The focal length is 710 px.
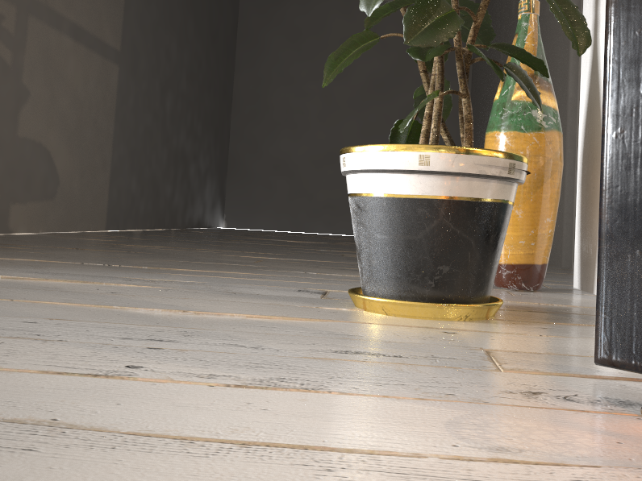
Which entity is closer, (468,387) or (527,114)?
(468,387)

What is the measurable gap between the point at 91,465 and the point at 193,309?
0.73 meters

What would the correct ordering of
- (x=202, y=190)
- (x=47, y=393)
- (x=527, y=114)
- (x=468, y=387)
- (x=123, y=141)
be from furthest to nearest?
(x=202, y=190)
(x=123, y=141)
(x=527, y=114)
(x=468, y=387)
(x=47, y=393)

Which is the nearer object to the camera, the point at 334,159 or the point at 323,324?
the point at 323,324

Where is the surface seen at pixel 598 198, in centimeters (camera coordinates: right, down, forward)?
(75, -11, 189)

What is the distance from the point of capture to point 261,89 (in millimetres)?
7858

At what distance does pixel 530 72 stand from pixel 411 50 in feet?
2.27

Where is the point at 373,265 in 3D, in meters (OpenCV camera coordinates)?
(0.09, 0.04, 1.28)

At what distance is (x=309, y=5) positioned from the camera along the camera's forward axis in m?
7.79

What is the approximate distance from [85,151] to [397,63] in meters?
4.33

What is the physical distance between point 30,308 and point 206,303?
0.94 ft

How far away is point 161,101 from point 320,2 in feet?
9.79

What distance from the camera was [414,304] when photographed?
4.01 ft

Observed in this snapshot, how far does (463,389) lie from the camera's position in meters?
0.72

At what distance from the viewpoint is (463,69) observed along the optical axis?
4.28 feet

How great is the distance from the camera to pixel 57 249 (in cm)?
258

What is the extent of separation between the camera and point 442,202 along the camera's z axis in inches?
47.4

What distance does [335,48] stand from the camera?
777 centimetres

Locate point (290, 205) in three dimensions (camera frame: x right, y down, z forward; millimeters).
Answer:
(-330, -383, 7859)

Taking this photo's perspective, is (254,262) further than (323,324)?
Yes

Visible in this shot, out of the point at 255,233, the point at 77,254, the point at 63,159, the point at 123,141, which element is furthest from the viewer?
the point at 255,233

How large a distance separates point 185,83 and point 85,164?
205cm

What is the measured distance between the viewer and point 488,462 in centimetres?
50
